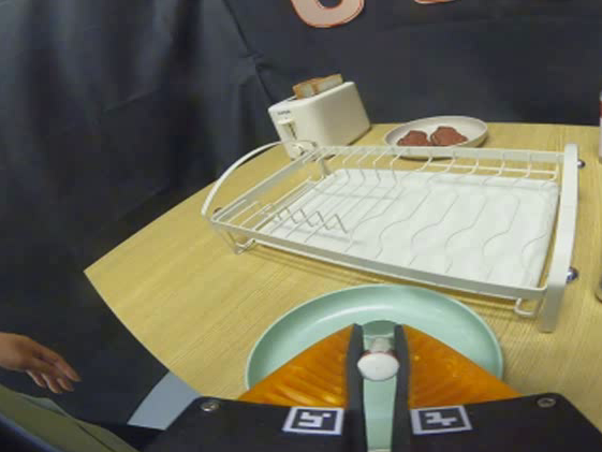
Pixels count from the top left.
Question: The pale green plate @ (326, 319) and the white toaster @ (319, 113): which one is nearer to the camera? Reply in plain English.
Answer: That's the pale green plate.

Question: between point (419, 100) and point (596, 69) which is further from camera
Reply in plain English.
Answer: Point (419, 100) is further away.

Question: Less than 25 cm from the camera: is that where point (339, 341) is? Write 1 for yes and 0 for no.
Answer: 1

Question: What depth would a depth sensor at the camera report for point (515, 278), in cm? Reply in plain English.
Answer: I'd say 27.2 cm.

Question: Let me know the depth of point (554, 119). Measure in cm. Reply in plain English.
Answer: It's about 54.1 cm away.

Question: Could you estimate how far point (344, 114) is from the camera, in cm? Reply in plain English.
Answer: Around 72.6 cm.

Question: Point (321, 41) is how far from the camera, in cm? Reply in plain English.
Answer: Its depth is about 84.5 cm.

